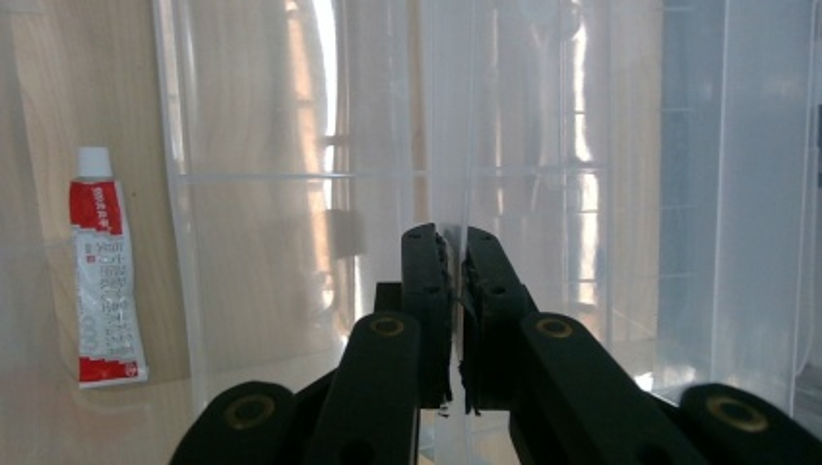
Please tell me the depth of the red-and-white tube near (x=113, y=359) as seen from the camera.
238 mm
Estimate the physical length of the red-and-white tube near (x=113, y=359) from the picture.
135 mm
